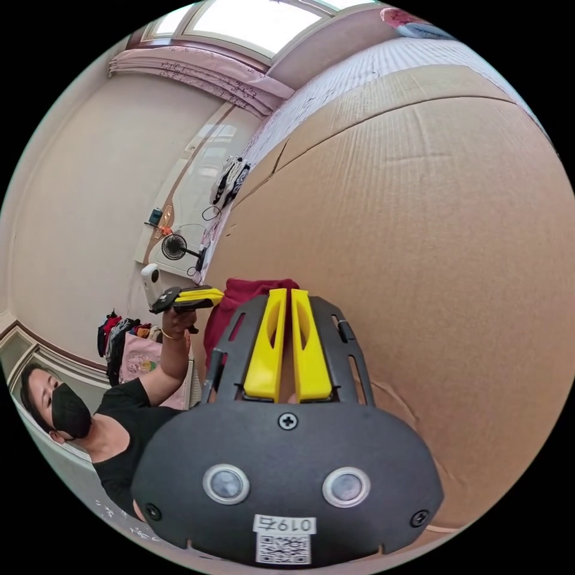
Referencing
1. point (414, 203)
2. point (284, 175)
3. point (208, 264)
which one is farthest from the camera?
point (208, 264)

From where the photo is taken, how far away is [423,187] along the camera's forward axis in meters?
0.112

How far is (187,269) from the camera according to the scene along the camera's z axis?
4.217ft

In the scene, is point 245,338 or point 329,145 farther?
point 329,145

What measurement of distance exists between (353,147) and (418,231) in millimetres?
203

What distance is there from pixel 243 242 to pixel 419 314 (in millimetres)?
469

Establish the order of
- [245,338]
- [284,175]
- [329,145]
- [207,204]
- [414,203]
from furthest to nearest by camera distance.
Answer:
[207,204] > [284,175] > [329,145] > [414,203] > [245,338]

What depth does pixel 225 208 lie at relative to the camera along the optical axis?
1065 millimetres

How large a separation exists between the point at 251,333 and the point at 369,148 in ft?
0.924

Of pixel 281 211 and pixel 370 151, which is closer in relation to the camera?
pixel 370 151

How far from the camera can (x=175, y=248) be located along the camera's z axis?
40.03 inches

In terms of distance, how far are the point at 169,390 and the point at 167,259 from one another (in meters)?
1.223

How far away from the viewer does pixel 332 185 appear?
221 millimetres

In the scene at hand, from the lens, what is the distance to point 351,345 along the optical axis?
77 mm

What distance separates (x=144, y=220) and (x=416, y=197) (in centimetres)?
181.3

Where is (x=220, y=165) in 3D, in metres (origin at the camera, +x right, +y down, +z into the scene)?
(-0.661, -1.234, 1.294)

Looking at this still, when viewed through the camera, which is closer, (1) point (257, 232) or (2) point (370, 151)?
(2) point (370, 151)

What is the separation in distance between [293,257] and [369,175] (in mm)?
159

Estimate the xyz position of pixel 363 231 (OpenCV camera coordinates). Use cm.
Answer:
(8.0, -6.4, 16.2)

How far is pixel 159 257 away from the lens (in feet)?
3.916

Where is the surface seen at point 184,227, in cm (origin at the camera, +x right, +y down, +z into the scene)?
(-88.8, -55.0, 122.4)

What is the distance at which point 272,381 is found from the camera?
62 mm

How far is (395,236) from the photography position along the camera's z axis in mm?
132
